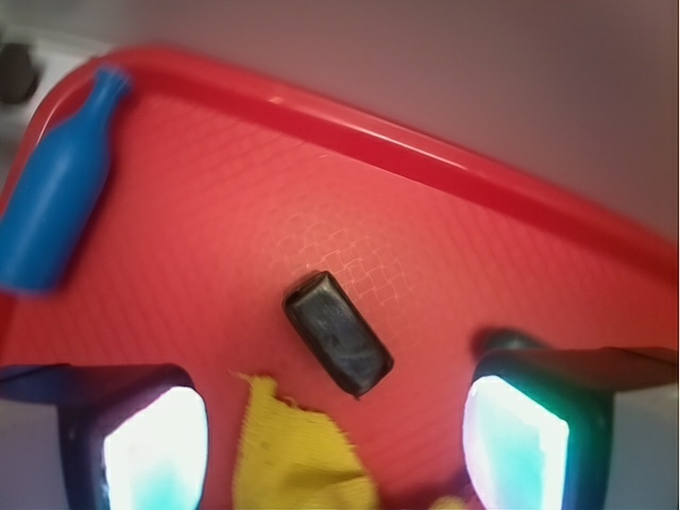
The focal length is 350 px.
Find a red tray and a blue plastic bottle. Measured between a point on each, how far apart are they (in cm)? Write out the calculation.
Red tray: pixel (251, 183), depth ≈ 18.3 cm
Blue plastic bottle: pixel (62, 180), depth ≈ 15.1 cm
Gap in the image plane ≈ 8.1 cm
Depth gap = 18.3 - 15.1 = 3.2 cm
Straight-line distance = √(gap in the image plane² + depth gap²) = √(8.1² + 3.2²) = 8.7 cm
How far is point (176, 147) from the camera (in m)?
0.181
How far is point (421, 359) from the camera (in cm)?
18.6
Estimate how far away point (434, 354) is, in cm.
18.6
